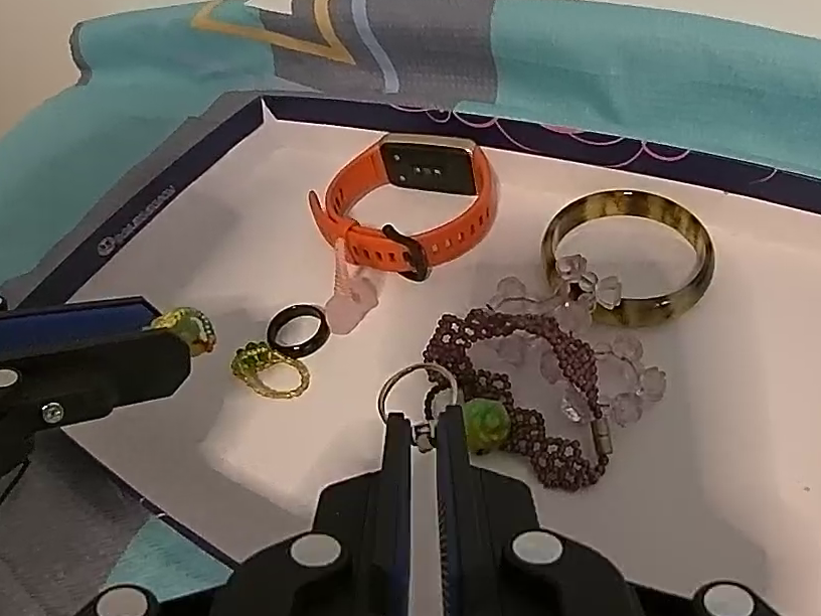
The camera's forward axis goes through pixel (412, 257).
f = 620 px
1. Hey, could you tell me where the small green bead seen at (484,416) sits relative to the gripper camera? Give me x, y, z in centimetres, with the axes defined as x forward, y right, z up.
16.4, 1.8, -3.7
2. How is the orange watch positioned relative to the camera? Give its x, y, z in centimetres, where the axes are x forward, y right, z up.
24.1, 1.3, 4.4
